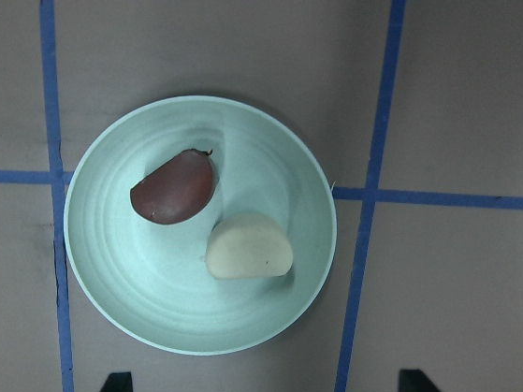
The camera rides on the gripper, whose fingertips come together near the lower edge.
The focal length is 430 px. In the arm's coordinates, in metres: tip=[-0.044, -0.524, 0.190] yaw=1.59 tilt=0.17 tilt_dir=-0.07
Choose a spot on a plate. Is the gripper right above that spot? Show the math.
Plate: pixel (139, 268)
Where the gripper would land: (249, 250)
Offset right in the picture ≈ -0.087 m
Offset up in the picture ≈ -0.028 m
Picture right, in the arm's axes = (cos(yaw), sin(yaw)) = (cos(1.59), sin(1.59)) = (-0.019, 1.000)
Picture up, in the arm's axes = (-sin(yaw), cos(yaw)) = (-1.000, -0.019)
Move = offset right × picture right + offset up × picture up = -0.087 × (-0.019, 1.000) + (-0.028) × (-1.000, -0.019) = (0.030, -0.086) m
Goal = tip + move = (-0.044, -0.524) + (0.030, -0.086) = (-0.014, -0.610) m
Distance to move = √(0.030² + (-0.086)²) = 0.091 m
Lined up (within 0.02 m)? 0.091 ≥ 0.02, so no
